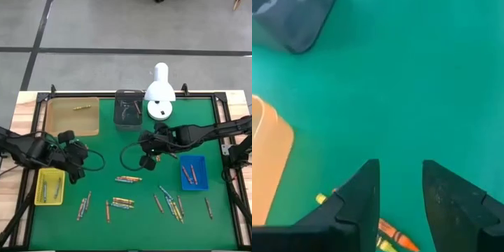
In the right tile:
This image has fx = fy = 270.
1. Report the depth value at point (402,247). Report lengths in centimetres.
~23.5 centimetres
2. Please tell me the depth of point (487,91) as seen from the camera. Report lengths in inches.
~10.1 inches
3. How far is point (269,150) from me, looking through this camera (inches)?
~9.8 inches
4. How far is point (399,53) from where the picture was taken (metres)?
~0.289 metres
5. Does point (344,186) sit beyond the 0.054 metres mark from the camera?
yes
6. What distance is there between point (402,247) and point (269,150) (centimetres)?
~14.9 centimetres
